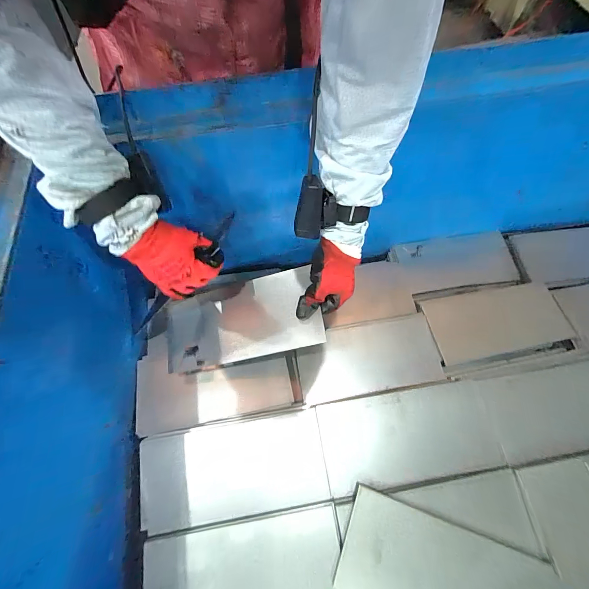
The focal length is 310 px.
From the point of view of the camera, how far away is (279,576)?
40.0cm

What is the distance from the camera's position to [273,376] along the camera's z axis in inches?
20.68

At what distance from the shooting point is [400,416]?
0.477 metres

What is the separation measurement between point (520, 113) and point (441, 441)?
109.9cm

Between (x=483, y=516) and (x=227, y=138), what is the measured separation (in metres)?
0.621

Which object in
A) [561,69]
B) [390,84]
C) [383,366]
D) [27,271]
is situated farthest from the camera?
[561,69]

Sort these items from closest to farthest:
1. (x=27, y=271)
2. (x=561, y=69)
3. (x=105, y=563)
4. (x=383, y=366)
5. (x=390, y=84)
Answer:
(x=390, y=84)
(x=27, y=271)
(x=105, y=563)
(x=383, y=366)
(x=561, y=69)

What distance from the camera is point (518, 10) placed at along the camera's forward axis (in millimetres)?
1403

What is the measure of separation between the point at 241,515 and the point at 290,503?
2.72 inches

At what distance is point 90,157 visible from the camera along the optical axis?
0.297 m

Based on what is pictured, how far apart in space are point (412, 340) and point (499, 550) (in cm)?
31.3

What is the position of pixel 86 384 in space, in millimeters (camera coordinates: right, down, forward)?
(-279, 121, 413)

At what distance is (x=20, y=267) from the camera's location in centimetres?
33.1

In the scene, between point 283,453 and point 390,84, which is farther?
point 283,453

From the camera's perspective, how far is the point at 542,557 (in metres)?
0.399

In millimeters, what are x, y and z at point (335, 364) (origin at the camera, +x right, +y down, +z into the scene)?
(75, 127, 558)

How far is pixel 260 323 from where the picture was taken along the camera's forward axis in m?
0.466

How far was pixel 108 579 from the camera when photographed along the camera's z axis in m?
0.380

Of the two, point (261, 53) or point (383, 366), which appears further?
point (383, 366)

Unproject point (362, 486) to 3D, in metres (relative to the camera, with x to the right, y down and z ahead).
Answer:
(0.093, 0.264, 0.423)

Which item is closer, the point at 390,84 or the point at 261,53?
the point at 390,84

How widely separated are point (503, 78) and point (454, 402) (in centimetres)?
109.8

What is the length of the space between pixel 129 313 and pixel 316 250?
0.352 m
